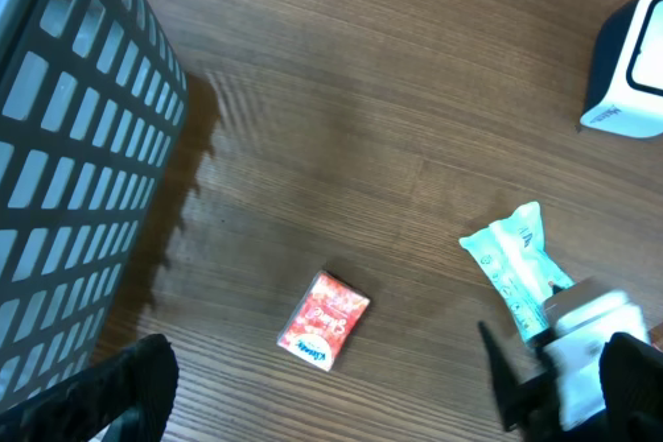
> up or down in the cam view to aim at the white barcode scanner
Looks like up.
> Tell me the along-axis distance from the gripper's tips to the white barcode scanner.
It's 34.2 centimeters.
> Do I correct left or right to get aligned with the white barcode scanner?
It's right for the white barcode scanner.
